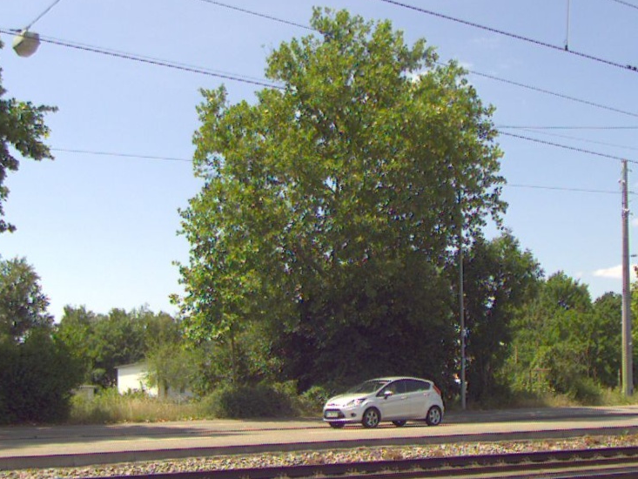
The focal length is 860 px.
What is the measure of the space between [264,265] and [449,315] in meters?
13.7

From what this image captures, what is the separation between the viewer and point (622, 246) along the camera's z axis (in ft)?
155

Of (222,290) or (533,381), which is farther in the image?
(533,381)

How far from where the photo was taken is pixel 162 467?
11681 millimetres

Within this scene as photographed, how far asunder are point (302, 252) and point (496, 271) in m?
11.1

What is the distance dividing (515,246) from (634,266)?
14557mm

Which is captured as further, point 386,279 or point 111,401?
point 386,279

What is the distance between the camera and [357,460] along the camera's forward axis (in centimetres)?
1373

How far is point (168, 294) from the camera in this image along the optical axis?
3031cm

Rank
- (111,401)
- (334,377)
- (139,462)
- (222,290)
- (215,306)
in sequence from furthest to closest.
(334,377) → (215,306) → (222,290) → (111,401) → (139,462)

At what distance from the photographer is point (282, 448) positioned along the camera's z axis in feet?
46.3

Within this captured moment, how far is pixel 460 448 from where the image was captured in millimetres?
15970

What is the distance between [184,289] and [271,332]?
6.49 meters

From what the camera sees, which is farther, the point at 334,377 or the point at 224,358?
the point at 224,358

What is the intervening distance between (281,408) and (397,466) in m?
18.3

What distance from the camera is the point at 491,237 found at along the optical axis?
3926 cm

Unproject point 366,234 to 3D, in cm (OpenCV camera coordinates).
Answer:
(161, -12, 3033)

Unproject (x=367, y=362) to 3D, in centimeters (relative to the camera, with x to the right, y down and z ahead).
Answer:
(188, 455, 3305)

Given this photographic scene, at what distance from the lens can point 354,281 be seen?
33.1 metres

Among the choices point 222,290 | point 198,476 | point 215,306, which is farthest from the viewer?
point 215,306

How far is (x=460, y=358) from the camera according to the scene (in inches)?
1603

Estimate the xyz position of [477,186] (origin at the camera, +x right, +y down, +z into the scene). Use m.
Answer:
(6.28, -1.95, 35.66)

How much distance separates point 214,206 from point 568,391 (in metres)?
20.6
